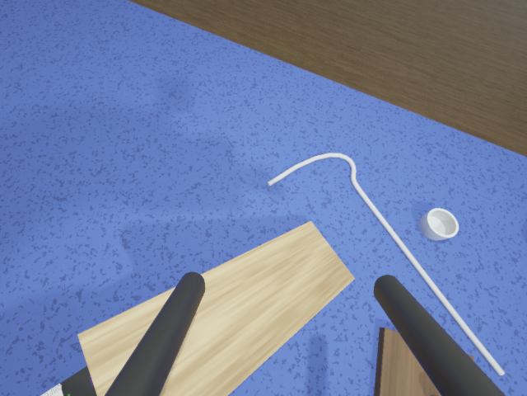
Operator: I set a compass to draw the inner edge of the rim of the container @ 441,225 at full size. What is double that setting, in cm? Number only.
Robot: 2.8
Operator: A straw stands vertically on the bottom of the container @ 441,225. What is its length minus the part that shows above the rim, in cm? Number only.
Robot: 1.5
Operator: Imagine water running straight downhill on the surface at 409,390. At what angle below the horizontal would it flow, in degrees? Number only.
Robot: 0
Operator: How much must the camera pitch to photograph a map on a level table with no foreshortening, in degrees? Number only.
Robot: 26
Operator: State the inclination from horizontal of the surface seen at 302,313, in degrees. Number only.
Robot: 27
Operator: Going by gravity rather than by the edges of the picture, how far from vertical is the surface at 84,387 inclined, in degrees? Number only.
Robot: 90
